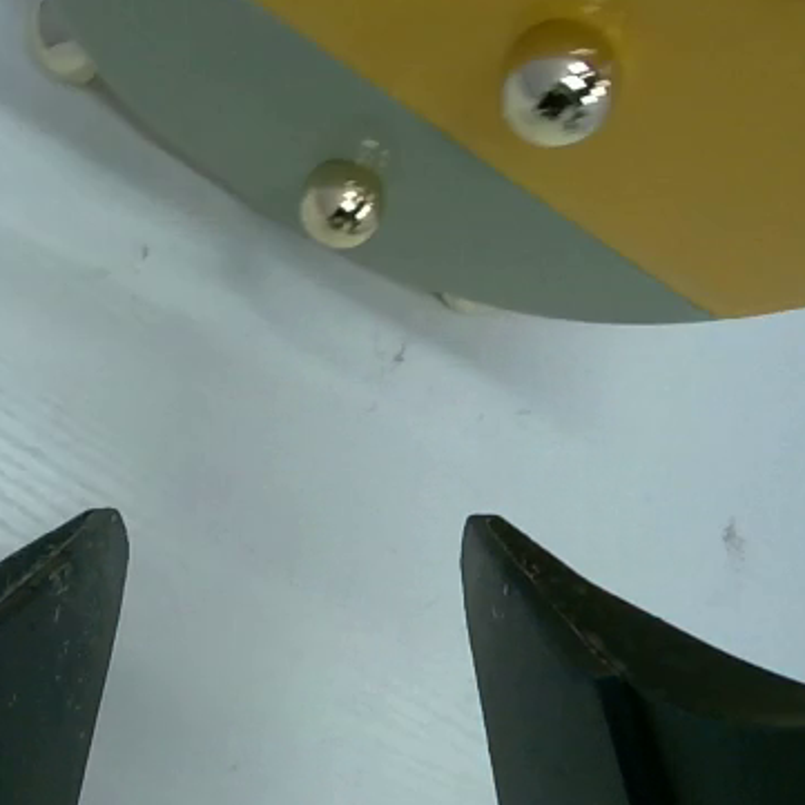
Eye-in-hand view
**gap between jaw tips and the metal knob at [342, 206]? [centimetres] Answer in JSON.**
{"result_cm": 10.6}

